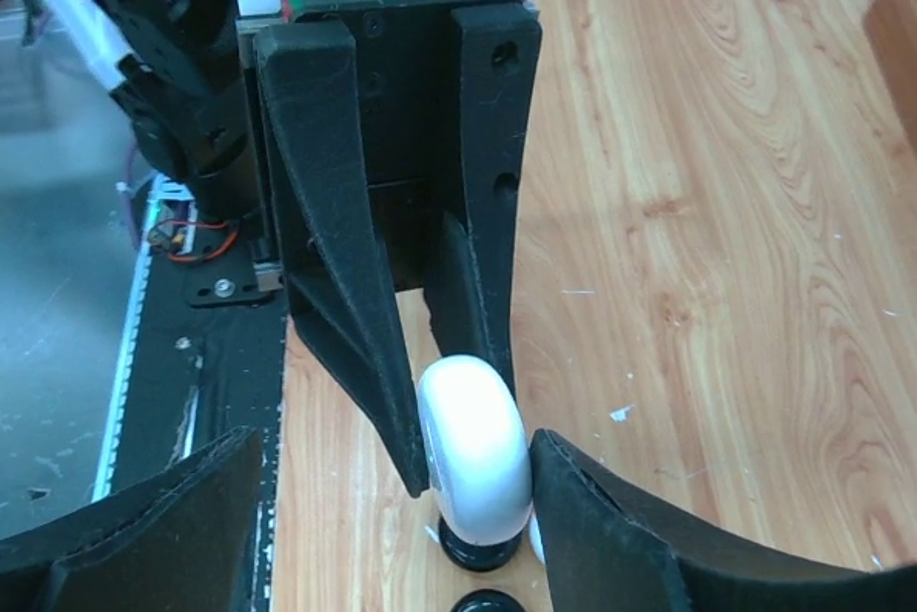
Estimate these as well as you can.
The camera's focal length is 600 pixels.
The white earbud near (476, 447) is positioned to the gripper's right.
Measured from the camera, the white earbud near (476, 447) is 14.0 centimeters away.
